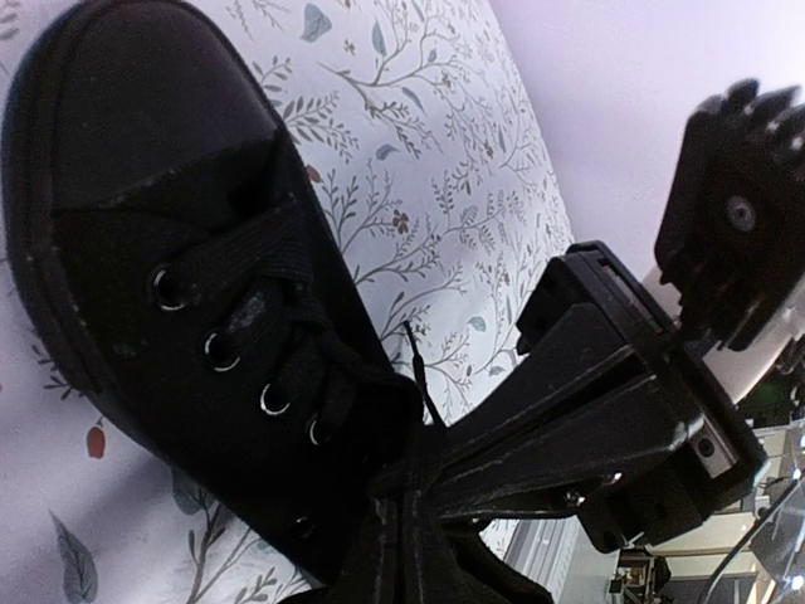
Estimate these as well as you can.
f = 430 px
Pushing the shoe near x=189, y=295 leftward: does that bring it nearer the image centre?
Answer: no
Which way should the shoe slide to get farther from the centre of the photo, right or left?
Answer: left
